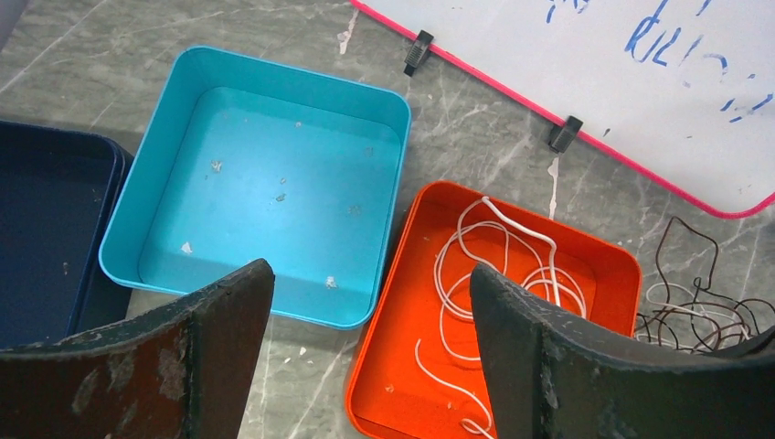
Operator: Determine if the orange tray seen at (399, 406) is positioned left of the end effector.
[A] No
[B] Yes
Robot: A
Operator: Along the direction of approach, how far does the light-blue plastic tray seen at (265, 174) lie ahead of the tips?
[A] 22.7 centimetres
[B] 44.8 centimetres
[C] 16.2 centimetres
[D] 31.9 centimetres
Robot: C
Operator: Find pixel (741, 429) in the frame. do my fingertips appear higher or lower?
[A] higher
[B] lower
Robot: A
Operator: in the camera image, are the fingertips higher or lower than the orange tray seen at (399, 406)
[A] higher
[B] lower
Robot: A
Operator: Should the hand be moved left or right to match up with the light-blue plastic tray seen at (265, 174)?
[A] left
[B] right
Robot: A
